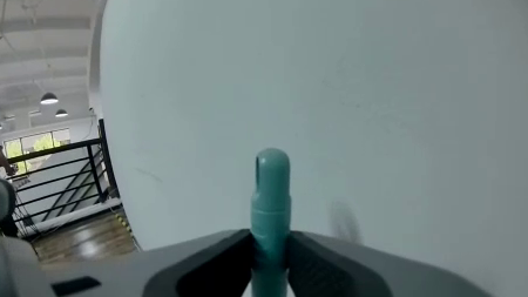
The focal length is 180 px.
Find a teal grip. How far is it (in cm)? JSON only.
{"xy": [272, 201], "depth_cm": 9.4}
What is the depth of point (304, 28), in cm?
12.1
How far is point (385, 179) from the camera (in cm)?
10.6
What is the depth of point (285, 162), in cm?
9.6
